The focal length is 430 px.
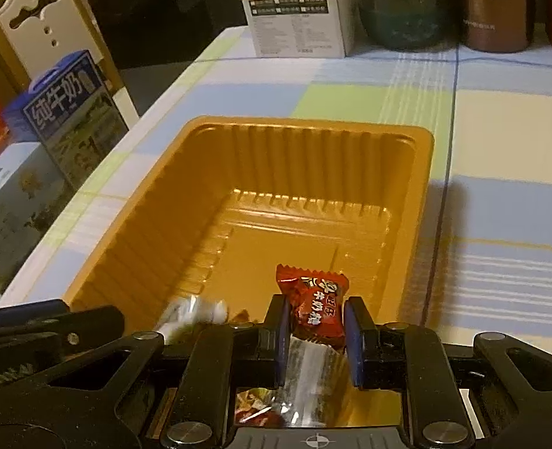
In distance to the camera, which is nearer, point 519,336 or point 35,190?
point 519,336

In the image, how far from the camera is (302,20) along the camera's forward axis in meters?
0.526

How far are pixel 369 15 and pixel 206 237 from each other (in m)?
0.367

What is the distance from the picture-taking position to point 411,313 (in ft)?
0.925

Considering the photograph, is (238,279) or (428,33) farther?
(428,33)

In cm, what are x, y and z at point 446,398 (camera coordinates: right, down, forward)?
(2.8, 3.0, 6.5)

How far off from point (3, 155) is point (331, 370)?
2.797 feet

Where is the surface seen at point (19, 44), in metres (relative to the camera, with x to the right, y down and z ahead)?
(-0.814, -0.541, 1.102)

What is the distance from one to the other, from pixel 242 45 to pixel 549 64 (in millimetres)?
456

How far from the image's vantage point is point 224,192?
1.324 ft

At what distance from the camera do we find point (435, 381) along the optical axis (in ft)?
0.232

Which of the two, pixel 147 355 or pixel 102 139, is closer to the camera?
pixel 147 355

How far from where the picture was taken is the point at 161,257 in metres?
0.340

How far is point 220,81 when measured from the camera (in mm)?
576

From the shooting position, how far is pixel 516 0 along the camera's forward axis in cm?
42.8

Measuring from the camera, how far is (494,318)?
0.259 m

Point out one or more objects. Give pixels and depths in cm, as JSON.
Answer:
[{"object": "checked tablecloth", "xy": [540, 161], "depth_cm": 34.1}, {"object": "red candy", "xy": [315, 302], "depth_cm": 14.0}]

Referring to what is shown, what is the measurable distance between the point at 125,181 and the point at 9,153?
527 mm
